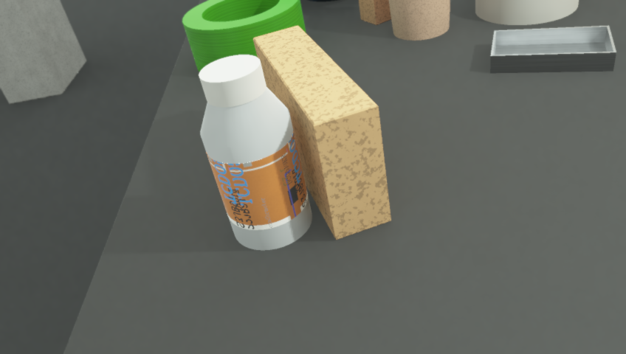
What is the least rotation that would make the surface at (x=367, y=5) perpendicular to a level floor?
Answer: 0 degrees.
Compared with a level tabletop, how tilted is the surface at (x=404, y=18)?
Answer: 87 degrees.
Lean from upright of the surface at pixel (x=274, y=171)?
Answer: 0 degrees.
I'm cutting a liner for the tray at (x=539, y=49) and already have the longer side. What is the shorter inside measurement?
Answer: 0.047m.
